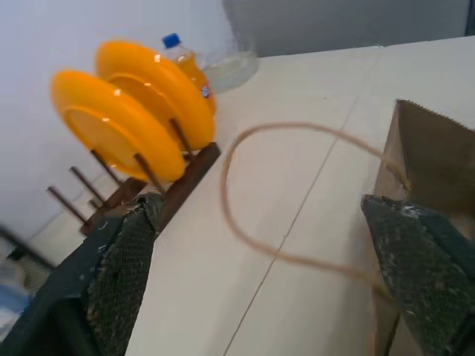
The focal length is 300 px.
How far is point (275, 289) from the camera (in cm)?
28.2
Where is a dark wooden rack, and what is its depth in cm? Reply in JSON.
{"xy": [182, 187], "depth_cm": 42.4}
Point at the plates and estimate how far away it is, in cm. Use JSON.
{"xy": [137, 111], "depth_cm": 30.7}
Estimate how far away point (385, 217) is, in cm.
8.7
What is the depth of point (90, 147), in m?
0.428
